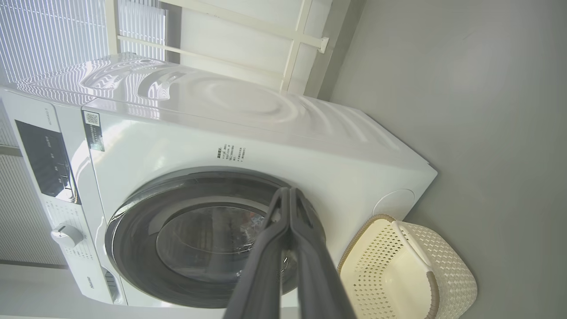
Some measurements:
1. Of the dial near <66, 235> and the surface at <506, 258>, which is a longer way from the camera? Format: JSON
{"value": "dial near <66, 235>"}
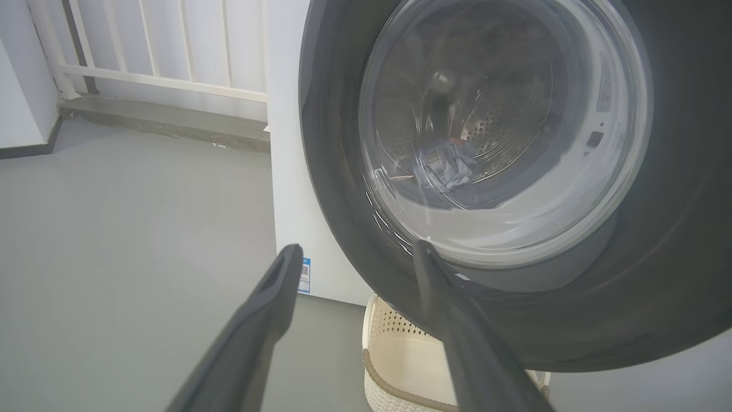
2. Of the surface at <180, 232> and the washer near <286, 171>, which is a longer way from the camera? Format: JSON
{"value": "surface at <180, 232>"}
